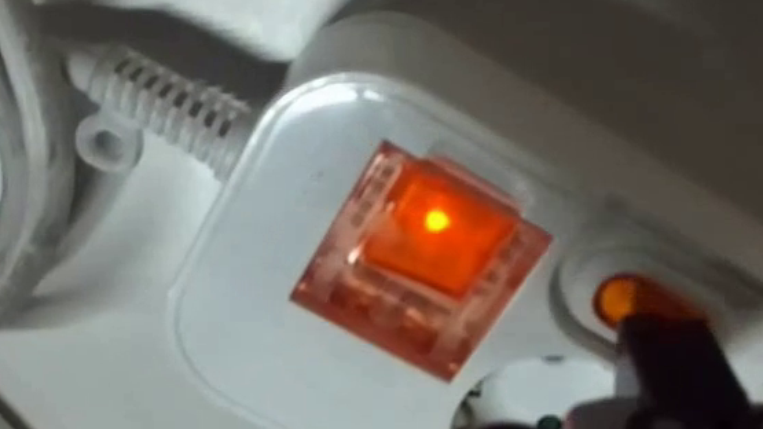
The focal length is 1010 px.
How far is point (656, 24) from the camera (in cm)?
18.9
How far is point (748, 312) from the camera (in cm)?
17.6
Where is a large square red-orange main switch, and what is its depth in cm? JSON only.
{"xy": [436, 239], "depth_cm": 17.0}
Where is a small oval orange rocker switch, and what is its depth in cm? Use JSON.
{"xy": [633, 300], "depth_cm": 17.5}
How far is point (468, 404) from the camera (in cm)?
19.1
